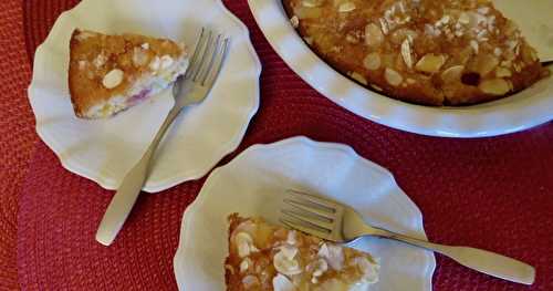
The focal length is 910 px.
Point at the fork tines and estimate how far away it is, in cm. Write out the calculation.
Location: (207, 58)
Edge pixels: (198, 82), (217, 34)
Span in pixels = sqrt((217 - 198)^2 + (82 - 34)^2) = 52 px
Physical span: about 3.7 cm
Depth = focal length * physical span / span in pixels = 910 * 3.7 / 52 = 64.8 cm
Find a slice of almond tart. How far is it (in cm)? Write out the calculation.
Location: (120, 71)
Edge pixels: (69, 82), (187, 55)
Span in pixels = sqrt((187 - 69)^2 + (82 - 55)^2) = 121 px
Physical span: about 8.6 cm
Depth = focal length * physical span / span in pixels = 910 * 8.6 / 121 = 64.7 cm
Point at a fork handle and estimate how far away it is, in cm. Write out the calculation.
Location: (475, 259)
Edge pixels: (379, 231), (534, 277)
Span in pixels = sqrt((534 - 379)^2 + (277 - 231)^2) = 162 px
Physical span: about 10.3 cm
Depth = focal length * physical span / span in pixels = 910 * 10.3 / 162 = 57.9 cm
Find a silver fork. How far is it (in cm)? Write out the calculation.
Location: (355, 228)
Edge pixels: (282, 208), (534, 277)
Span in pixels = sqrt((534 - 282)^2 + (277 - 208)^2) = 261 px
Physical span: about 17.1 cm
Depth = focal length * physical span / span in pixels = 910 * 17.1 / 261 = 59.6 cm
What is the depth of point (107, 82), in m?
0.641
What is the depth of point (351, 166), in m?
0.610
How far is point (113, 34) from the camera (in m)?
0.670
